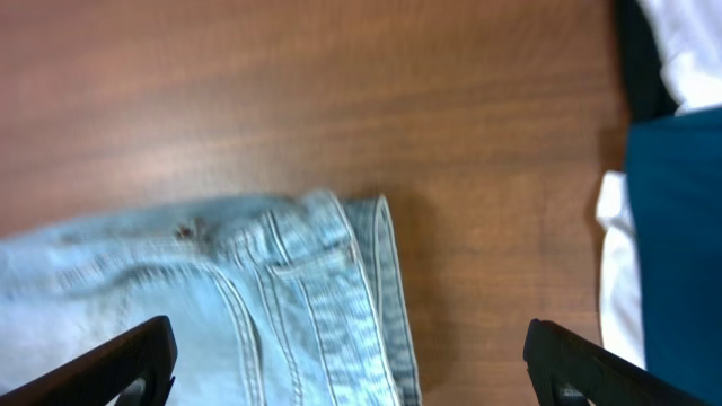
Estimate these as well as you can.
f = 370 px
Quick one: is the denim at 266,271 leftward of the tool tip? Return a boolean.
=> true
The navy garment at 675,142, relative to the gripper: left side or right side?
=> right
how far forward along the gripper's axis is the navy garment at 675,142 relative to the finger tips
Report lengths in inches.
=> 5.0 in
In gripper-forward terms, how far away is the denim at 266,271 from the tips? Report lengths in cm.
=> 14.2 cm
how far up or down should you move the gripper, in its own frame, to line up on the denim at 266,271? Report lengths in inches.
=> 3.2 in down
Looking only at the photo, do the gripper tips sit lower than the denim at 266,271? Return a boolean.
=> true
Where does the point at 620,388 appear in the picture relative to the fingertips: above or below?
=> below
